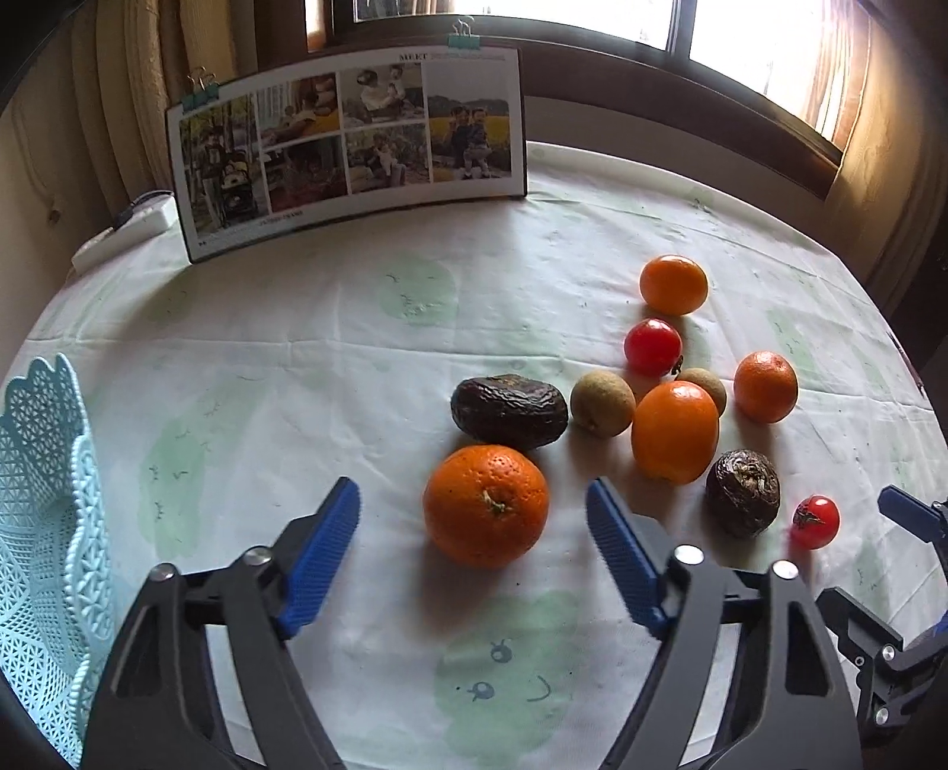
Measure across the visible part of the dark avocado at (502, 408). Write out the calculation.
Actual size: about 4.3 cm
Edges: (451, 397), (567, 423)
Apparent size = sqrt((567 - 451)^2 + (423 - 397)^2) = 119 px
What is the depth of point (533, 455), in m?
0.140
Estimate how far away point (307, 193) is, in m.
0.232
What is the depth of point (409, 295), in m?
0.196
